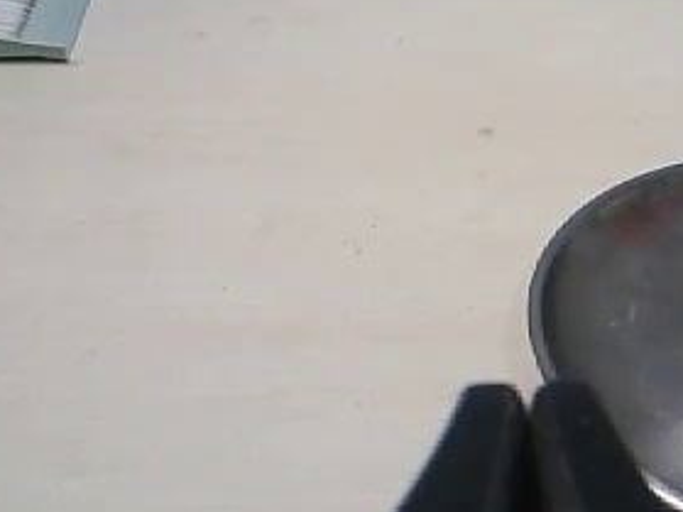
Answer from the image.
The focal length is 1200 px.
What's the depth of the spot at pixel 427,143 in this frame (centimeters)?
The spot at pixel 427,143 sits 51.6 centimeters from the camera.
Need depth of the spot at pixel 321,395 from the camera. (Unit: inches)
In this image, the depth of the spot at pixel 321,395 is roughly 15.6 inches.
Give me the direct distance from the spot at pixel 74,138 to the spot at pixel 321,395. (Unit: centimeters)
The vector from the spot at pixel 74,138 to the spot at pixel 321,395 has a length of 19.8 centimeters.
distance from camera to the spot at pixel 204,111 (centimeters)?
The spot at pixel 204,111 appears at a camera distance of 54.7 centimeters.
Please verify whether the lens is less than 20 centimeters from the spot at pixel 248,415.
no
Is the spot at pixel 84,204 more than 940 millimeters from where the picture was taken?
no
